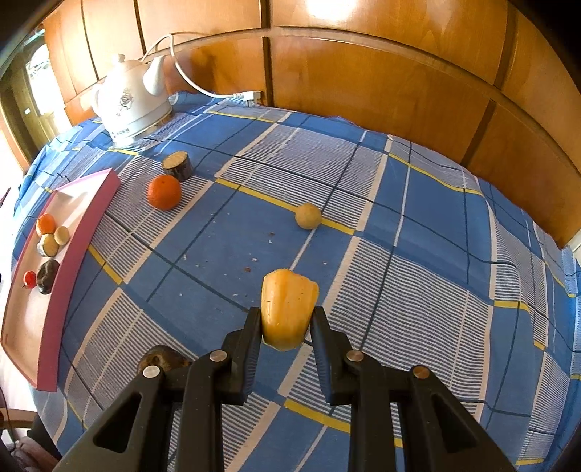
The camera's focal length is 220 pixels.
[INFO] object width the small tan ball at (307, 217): 2.4 cm.
